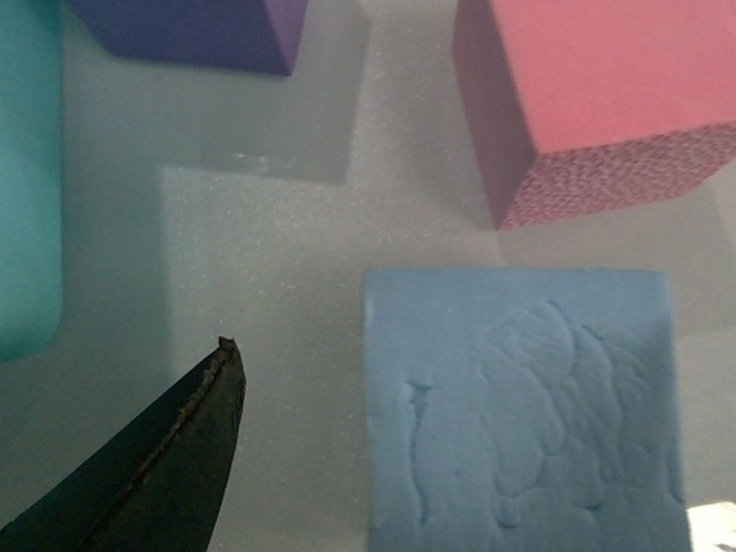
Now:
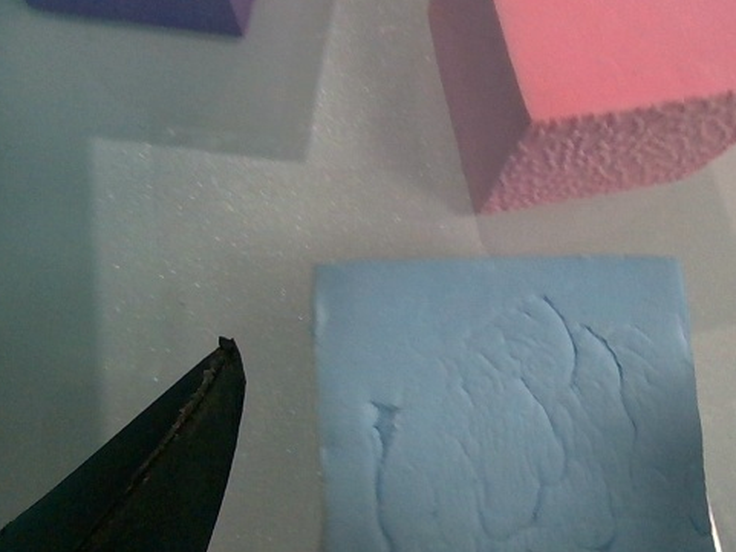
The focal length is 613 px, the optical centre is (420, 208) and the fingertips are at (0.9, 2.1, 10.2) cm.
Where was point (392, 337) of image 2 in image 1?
[424, 330]
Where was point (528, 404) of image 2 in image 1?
[535, 389]
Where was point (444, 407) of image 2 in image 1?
[466, 388]
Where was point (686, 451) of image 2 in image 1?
[667, 433]
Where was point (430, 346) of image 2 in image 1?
[456, 338]
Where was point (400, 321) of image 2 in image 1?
[430, 318]
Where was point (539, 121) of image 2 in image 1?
[544, 153]
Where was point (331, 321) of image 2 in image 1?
[377, 316]
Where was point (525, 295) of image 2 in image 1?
[535, 300]
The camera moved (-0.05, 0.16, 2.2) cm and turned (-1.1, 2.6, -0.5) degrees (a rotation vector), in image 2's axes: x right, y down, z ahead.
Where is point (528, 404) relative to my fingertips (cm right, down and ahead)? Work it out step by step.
Same point in image 1: (535, 389)
Lens distortion: small
Without the rotation = (535, 389) rotated by (1.1, -2.6, 0.5) degrees = (504, 376)
Parallax in y = 376 - 404 = -28 px
Pixels from centre = 376 - 208 = 168 px
Depth = (focal length · move down - pixels from centre · move ahead) / parallax = (613 · 0.16 - 168 · 2.2) / (-28) = (98.08 - 369.6) / (-28) = -271.52 / (-28) = 9.7 cm
Right of the camera = (x - centre x) · depth / focal length = (528 - 420) · 9.7 / 613 = 1.7 cm
Down from the camera = (y - centre y) · depth / focal length = (404 - 208) · 9.7 / 613 = 3.1 cm
From the fingertips = (right, down, depth) - fingertips = (1.7, 3.1, 9.7) - (0.9, 2.1, 10.2) = (0.8, 1.0, -0.5) cm
Between the fingers? yes
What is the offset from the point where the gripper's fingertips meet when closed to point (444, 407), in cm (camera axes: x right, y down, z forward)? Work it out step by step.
Same point in image 1: (466, 388)
Lens distortion: small
Without the rotation = (466, 388) rotated by (1.1, -2.6, 0.5) degrees = (436, 375)
Parallax in y = 375 - 407 = -32 px
Pixels from centre = 375 - 208 = 167 px
Depth = (focal length · move down - pixels from centre · move ahead) / parallax = (613 · 0.16 - 167 · 2.2) / (-32) = (98.08 - 367.4) / (-32) = -269.32 / (-32) = 8.4 cm
Right of the camera = (x - centre x) · depth / focal length = (444 - 420) · 8.4 / 613 = 0.3 cm
Down from the camera = (y - centre y) · depth / focal length = (407 - 208) · 8.4 / 613 = 2.7 cm
From the fingertips = (right, down, depth) - fingertips = (0.3, 2.7, 8.4) - (0.9, 2.1, 10.2) = (-0.6, 0.6, -1.8) cm
Between the fingers? yes
